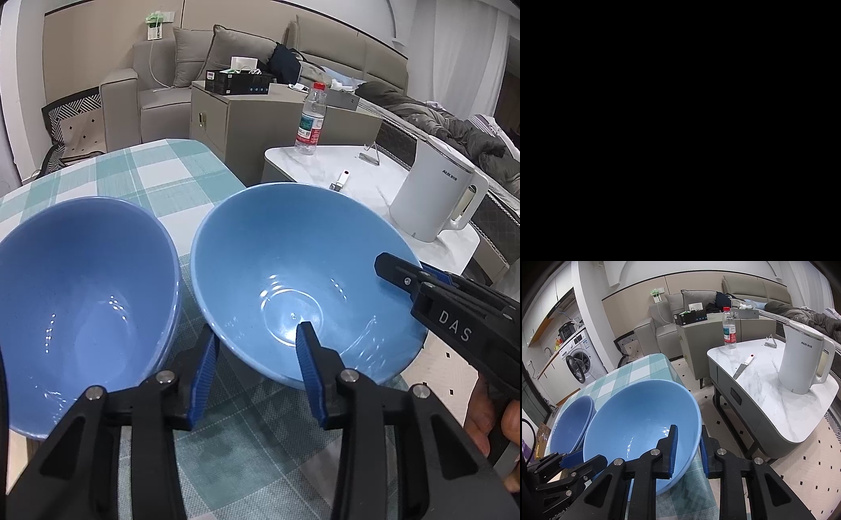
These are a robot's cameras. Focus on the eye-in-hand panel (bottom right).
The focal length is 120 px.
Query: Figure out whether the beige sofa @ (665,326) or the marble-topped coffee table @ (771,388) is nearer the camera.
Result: The marble-topped coffee table.
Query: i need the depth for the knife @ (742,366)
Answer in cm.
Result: 44.9 centimeters or so.
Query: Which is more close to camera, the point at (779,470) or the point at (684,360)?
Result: the point at (779,470)
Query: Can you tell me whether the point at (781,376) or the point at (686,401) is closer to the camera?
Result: The point at (686,401), by the look of it.
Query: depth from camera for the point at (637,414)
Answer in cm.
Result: Its depth is about 19.8 centimeters.
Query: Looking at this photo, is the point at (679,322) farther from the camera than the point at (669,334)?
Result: Nope.
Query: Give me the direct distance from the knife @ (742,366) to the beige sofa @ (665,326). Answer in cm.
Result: Somewhere around 130.8 centimeters.
